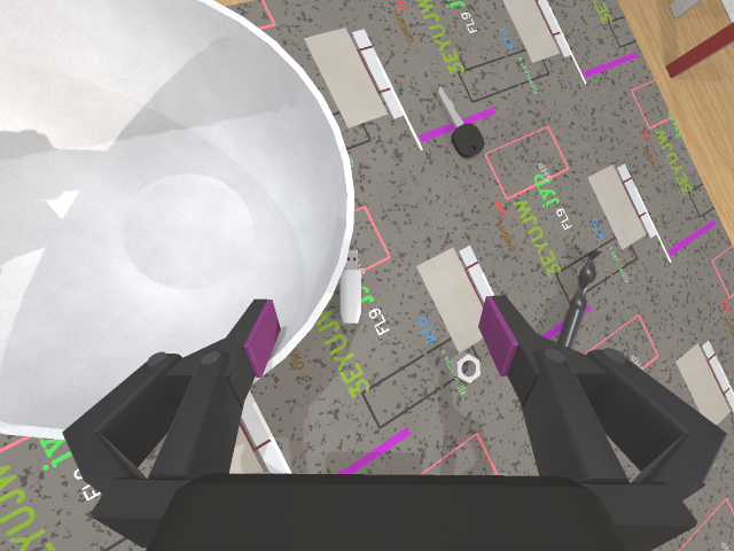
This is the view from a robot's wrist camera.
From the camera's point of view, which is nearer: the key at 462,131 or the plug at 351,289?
The plug.
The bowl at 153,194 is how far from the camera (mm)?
About 151 mm.
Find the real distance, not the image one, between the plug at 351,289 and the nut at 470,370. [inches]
About 3.8 in.
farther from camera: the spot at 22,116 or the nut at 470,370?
The nut at 470,370.
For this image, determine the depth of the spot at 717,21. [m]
About 1.587 m.
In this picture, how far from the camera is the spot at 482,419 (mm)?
About 185 mm.
